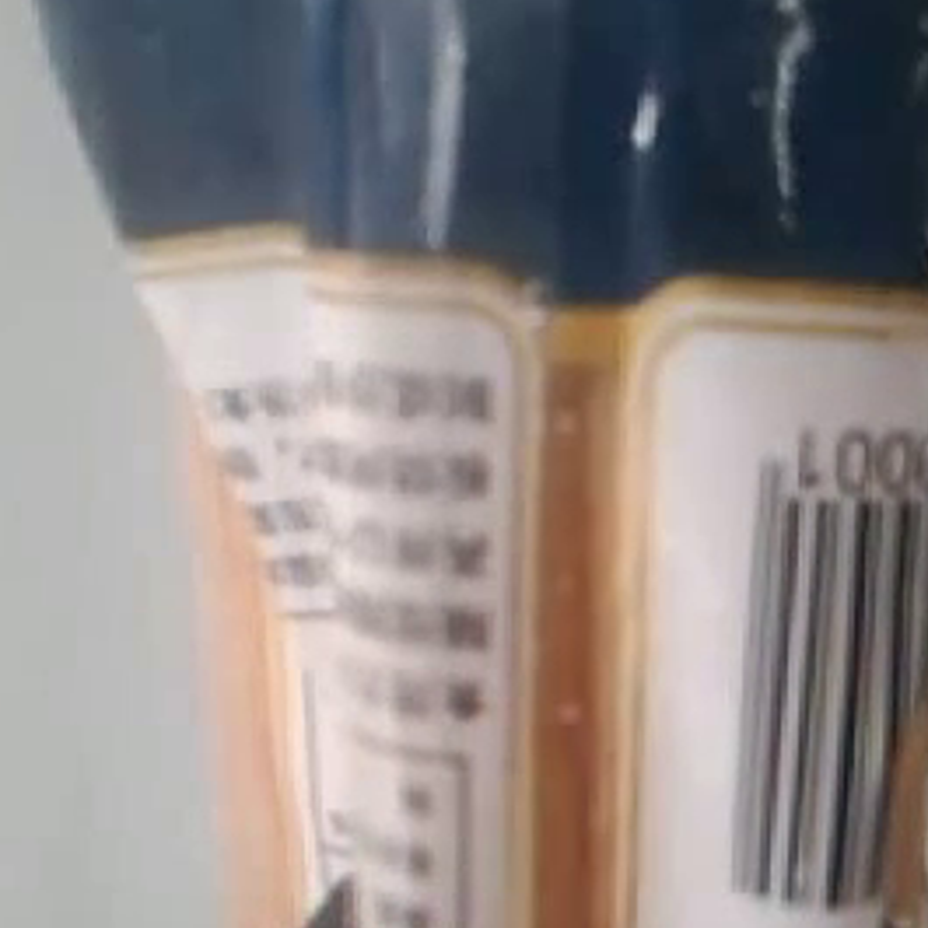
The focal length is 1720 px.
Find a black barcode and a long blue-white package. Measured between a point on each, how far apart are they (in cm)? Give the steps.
Black barcode: at (866, 579), depth ~ 7.5 cm
Long blue-white package: at (656, 190), depth ~ 7.0 cm
Gap across the image ~ 1.8 cm
Depth gap = 7.5 - 7.0 = 0.5 cm
Straight-line distance = sqrt(gap across the image**2 + depth gap**2) = sqrt(1.8**2 + 0.5**2) = 1.9 cm
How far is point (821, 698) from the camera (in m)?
0.08
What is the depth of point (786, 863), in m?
0.08
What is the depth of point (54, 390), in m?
0.58
